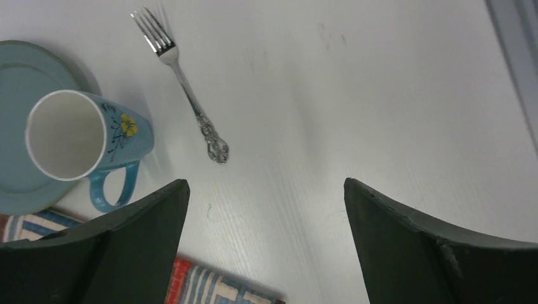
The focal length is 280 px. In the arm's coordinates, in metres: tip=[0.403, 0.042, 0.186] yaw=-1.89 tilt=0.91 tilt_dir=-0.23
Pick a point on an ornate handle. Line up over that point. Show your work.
Ornate handle: at (217, 145)
Going straight down, the gripper lands at: (283, 169)
Offset right in the picture: about -0.080 m
Offset up in the picture: about 0.027 m
Picture right, in the arm's axes = (cos(yaw), sin(yaw)) = (cos(-1.89), sin(-1.89)) = (-0.314, -0.949)
Picture up, in the arm's axes = (-sin(yaw), cos(yaw)) = (0.949, -0.314)
Move = offset right * picture right + offset up * picture up = -0.080 * (-0.314, -0.949) + 0.027 * (0.949, -0.314) = (0.051, 0.067) m
Goal = tip + move = (0.403, 0.042) + (0.051, 0.067) = (0.454, 0.109) m
Length of the move = sqrt(0.051^2 + 0.067^2) = 0.084 m
Lined up to begin with (within 0.02 m)? 0.084 >= 0.02, so no
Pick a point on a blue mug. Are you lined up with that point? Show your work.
Blue mug: at (88, 136)
Going straight down, the gripper lands at: (283, 169)
Offset right in the picture: about -0.219 m
Offset up in the picture: about 0.038 m
Picture right, in the arm's axes = (cos(yaw), sin(yaw)) = (cos(-1.89), sin(-1.89)) = (-0.314, -0.949)
Picture up, in the arm's axes = (-sin(yaw), cos(yaw)) = (0.949, -0.314)
Move = offset right * picture right + offset up * picture up = -0.219 * (-0.314, -0.949) + 0.038 * (0.949, -0.314) = (0.105, 0.196) m
Goal = tip + move = (0.403, 0.042) + (0.105, 0.196) = (0.508, 0.238) m
Length of the move = sqrt(0.105^2 + 0.196^2) = 0.222 m
Lined up (within 0.02 m)? 0.222 >= 0.02, so no
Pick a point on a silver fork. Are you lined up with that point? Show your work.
Silver fork: at (163, 45)
Going straight down, the gripper lands at: (283, 169)
Offset right in the picture: about -0.145 m
Offset up in the picture: about 0.150 m
Picture right, in the arm's axes = (cos(yaw), sin(yaw)) = (cos(-1.89), sin(-1.89)) = (-0.314, -0.949)
Picture up, in the arm's axes = (-sin(yaw), cos(yaw)) = (0.949, -0.314)
Move = offset right * picture right + offset up * picture up = -0.145 * (-0.314, -0.949) + 0.150 * (0.949, -0.314) = (0.188, 0.091) m
Goal = tip + move = (0.403, 0.042) + (0.188, 0.091) = (0.591, 0.133) m
Length of the move = sqrt(0.188^2 + 0.091^2) = 0.209 m
Lined up (within 0.02 m)? 0.209 >= 0.02, so no
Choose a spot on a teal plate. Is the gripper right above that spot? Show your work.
Teal plate: at (34, 73)
Going straight down, the gripper lands at: (283, 169)
Offset right in the picture: about -0.320 m
Offset up in the picture: about 0.123 m
Picture right, in the arm's axes = (cos(yaw), sin(yaw)) = (cos(-1.89), sin(-1.89)) = (-0.314, -0.949)
Picture up, in the arm's axes = (-sin(yaw), cos(yaw)) = (0.949, -0.314)
Move = offset right * picture right + offset up * picture up = -0.320 * (-0.314, -0.949) + 0.123 * (0.949, -0.314) = (0.217, 0.265) m
Goal = tip + move = (0.403, 0.042) + (0.217, 0.265) = (0.620, 0.307) m
Length of the move = sqrt(0.217^2 + 0.265^2) = 0.343 m
Lined up (within 0.02 m)? 0.343 >= 0.02, so no
